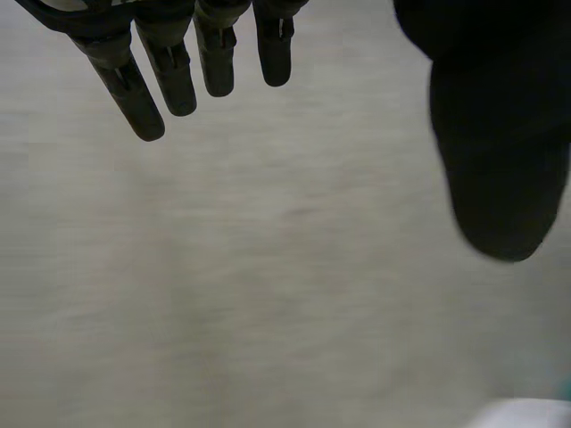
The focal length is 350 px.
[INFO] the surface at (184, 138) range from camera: 716 mm
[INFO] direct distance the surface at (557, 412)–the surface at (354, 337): 417 mm
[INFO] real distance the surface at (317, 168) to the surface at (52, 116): 542 mm
